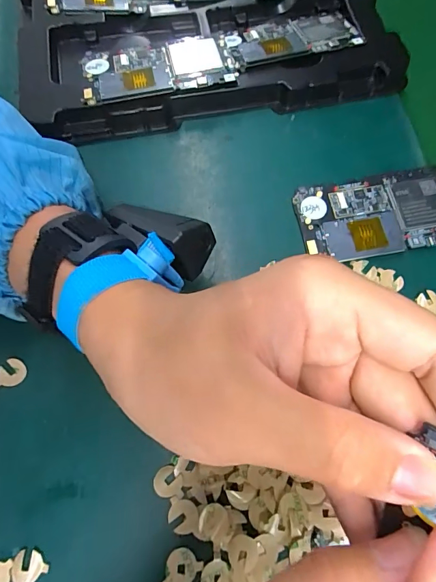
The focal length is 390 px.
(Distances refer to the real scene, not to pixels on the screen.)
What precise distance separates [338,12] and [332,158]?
0.522 ft

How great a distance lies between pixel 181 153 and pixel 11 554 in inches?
11.30

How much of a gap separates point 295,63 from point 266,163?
92 mm

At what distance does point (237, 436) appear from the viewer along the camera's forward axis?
118 millimetres

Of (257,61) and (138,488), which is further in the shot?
(257,61)

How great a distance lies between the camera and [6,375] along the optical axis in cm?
26.7

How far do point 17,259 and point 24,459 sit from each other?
0.13 metres

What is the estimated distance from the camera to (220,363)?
0.415 ft

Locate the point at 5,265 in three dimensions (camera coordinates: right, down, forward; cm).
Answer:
(-11.3, -1.5, 21.2)

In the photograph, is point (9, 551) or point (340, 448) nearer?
point (340, 448)

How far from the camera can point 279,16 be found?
0.35 metres

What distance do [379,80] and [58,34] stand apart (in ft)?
0.95

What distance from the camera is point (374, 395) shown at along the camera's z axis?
0.435 feet

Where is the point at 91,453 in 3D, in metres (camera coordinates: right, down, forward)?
(-0.077, 0.099, 0.252)

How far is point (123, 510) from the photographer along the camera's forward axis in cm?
24.3

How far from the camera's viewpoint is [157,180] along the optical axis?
12.28 inches

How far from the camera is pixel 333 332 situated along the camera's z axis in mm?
124

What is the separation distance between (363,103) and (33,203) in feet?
0.92

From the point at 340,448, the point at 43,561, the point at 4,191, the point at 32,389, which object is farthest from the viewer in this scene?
the point at 32,389

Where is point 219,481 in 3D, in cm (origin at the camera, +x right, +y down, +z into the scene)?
(0.2, 11.3, 24.2)

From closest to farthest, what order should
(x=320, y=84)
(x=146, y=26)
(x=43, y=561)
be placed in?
(x=43, y=561) → (x=320, y=84) → (x=146, y=26)

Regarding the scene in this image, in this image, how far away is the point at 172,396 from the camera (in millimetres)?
129

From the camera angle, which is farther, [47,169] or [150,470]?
[150,470]
